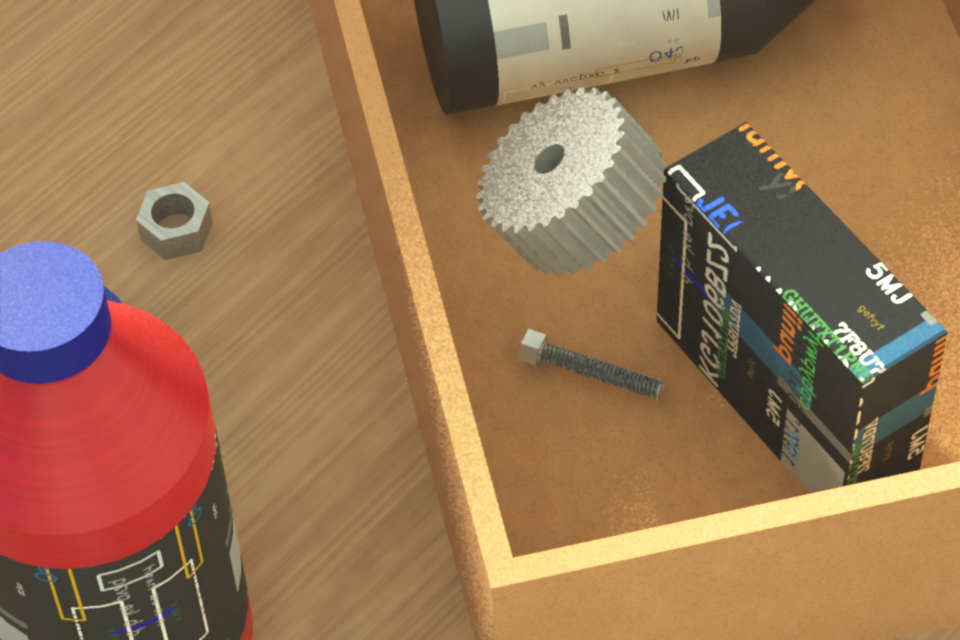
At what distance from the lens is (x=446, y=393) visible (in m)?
0.686

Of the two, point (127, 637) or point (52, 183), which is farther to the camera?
point (52, 183)

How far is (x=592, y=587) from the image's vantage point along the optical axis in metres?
0.665

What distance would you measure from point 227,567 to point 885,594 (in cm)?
17.0

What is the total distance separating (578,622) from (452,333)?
132 mm

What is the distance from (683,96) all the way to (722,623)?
199 mm

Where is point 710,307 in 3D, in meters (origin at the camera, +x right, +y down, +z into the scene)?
(0.063, -0.003, 0.744)

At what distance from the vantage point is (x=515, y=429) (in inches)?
30.12

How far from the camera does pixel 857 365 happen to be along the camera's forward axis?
687 mm

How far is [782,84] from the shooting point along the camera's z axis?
2.736 feet

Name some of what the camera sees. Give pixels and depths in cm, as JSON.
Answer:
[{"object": "box", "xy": [794, 317], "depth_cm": 70.0}, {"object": "nut", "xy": [169, 206], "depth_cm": 81.2}]

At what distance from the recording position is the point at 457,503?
27.50 inches

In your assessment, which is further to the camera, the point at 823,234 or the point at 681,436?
the point at 681,436

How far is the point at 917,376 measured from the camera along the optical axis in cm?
70.1

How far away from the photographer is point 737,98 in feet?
2.727

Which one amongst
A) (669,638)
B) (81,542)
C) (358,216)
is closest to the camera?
(81,542)

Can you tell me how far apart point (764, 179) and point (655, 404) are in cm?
8.2

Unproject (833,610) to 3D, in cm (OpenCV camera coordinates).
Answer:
(9.2, 7.5, 70.5)
